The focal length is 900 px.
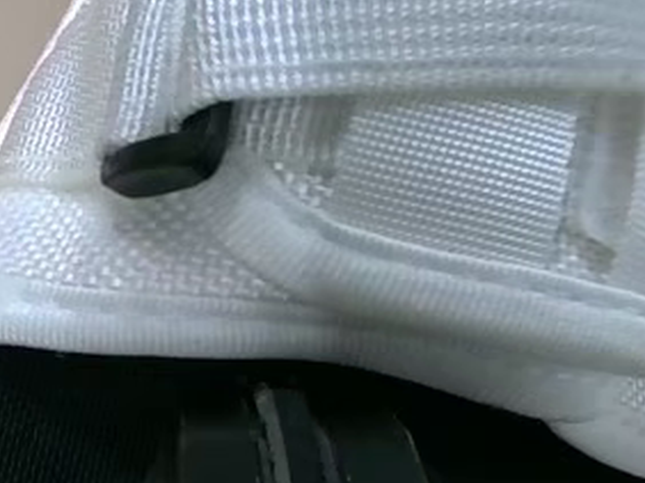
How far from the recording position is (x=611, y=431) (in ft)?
0.349

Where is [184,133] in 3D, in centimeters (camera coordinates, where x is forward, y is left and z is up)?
(7.6, 1.2, 0.9)

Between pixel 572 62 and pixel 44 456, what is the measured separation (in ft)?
0.204

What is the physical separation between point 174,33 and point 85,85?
0.050 feet

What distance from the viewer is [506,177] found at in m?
0.084

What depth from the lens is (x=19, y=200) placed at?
0.089 metres

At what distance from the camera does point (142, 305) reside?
3.22 inches

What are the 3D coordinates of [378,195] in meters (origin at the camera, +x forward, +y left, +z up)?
(0.081, -0.005, 0.004)

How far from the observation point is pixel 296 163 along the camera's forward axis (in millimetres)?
80

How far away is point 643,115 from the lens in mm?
94

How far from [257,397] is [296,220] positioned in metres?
0.017

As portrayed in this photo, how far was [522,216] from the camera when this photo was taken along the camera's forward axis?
0.277 ft

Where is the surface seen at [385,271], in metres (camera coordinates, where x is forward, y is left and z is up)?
(0.081, -0.005, -0.003)

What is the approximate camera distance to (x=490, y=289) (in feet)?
0.275

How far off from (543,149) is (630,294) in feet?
0.058

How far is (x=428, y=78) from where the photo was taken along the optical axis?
0.077 meters
